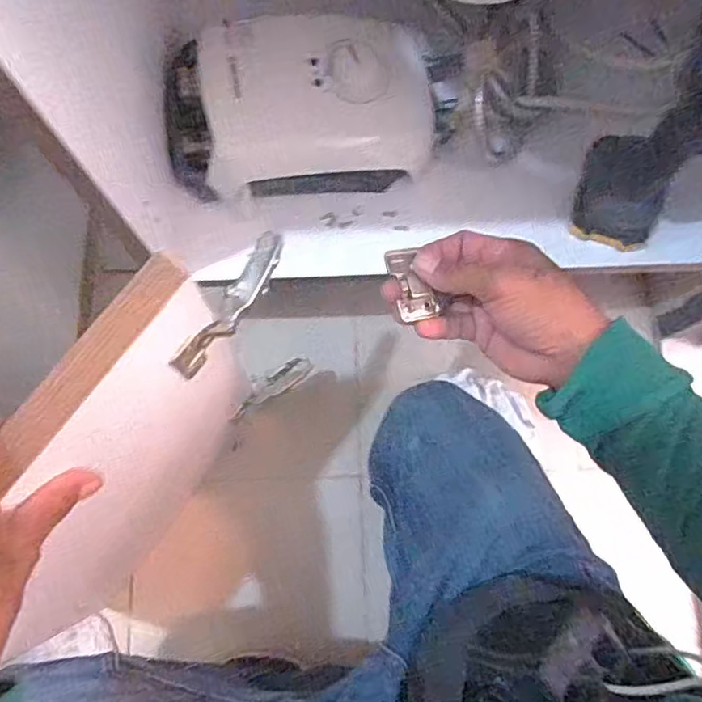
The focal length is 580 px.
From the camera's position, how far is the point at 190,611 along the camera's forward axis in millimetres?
748

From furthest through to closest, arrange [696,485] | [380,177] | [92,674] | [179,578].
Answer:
[179,578] > [380,177] > [92,674] > [696,485]

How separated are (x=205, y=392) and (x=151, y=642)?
1.066 feet

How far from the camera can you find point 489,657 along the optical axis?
387 mm

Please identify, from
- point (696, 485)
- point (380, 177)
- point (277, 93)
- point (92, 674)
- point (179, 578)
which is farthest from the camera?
point (179, 578)

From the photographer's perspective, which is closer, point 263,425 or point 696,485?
point 696,485

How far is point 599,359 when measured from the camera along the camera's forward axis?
1.238ft

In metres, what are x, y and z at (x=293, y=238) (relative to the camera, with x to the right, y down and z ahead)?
(-0.064, -0.121, 0.638)

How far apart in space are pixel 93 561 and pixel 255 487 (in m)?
0.22

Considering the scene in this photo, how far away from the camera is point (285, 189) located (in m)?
0.62

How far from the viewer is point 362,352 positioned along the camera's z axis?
33.13 inches

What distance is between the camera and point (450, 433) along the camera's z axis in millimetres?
634

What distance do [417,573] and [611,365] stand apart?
25.9cm

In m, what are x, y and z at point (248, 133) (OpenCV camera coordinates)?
(-0.103, -0.217, 0.589)

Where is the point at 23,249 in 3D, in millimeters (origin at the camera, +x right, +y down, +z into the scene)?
(-338, -104, 596)

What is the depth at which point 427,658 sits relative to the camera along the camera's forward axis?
452 mm

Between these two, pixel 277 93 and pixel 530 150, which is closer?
pixel 277 93

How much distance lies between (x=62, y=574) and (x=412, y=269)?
0.59 metres

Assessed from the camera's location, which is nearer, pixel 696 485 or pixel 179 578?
pixel 696 485

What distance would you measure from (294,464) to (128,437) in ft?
0.72

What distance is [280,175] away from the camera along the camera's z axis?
615 mm

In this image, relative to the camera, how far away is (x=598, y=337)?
379mm

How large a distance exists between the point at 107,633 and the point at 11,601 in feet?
1.71
